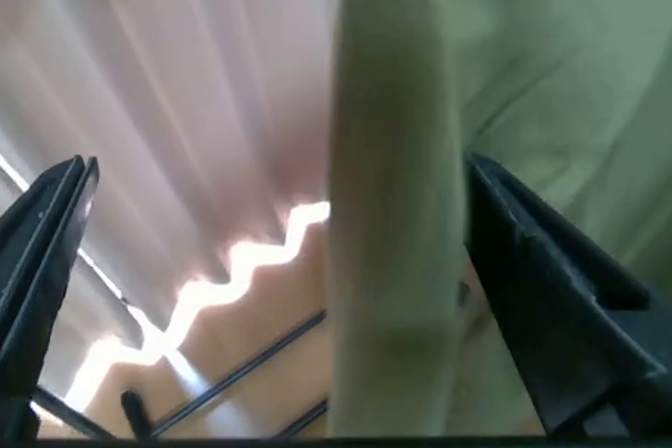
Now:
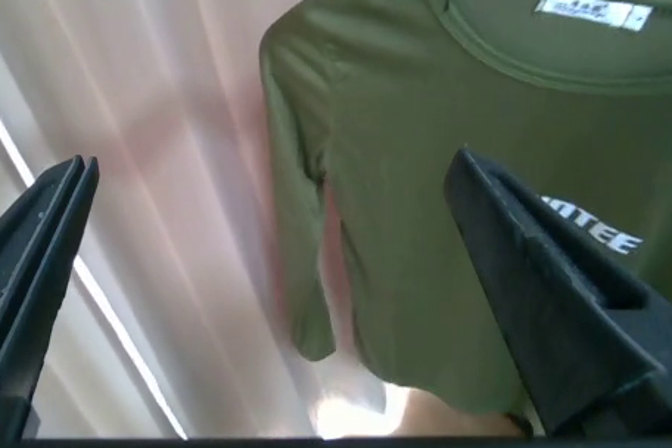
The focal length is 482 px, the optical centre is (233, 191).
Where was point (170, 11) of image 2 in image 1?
out of view
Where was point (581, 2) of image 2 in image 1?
out of view
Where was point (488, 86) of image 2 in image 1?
out of view
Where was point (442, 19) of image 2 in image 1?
out of view
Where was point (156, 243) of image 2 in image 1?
[45, 104]
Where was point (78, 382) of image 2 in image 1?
hidden
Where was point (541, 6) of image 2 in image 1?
out of view
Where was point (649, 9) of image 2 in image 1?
out of view
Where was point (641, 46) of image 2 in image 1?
out of view
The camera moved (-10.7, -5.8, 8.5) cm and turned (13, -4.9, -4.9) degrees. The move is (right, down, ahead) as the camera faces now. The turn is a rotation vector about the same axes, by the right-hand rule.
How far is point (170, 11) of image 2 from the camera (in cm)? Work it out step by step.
In image 1: out of view, so can't triangulate
Depth ≈ 51.5 cm
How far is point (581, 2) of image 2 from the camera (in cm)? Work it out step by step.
In image 1: out of view, so can't triangulate
Depth ≈ 29.4 cm
